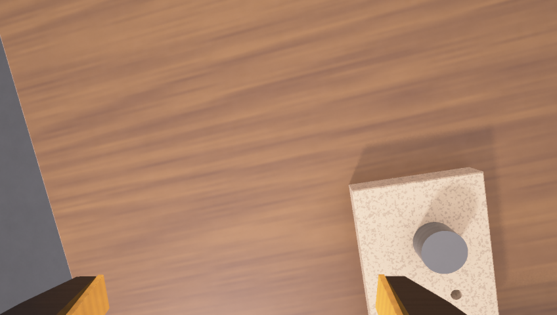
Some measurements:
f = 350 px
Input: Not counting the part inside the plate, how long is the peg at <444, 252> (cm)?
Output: 1
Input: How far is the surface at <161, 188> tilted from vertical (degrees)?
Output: 90
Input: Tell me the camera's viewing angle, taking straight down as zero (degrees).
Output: 9
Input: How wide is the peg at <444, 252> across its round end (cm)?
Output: 2
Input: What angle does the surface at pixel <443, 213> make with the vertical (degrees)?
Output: 90
